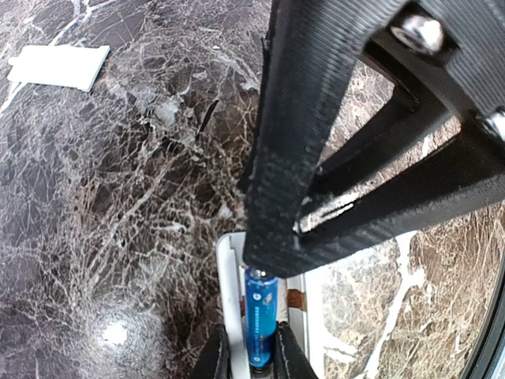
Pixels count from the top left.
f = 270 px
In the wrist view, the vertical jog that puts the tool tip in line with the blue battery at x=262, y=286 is 3 centimeters up.
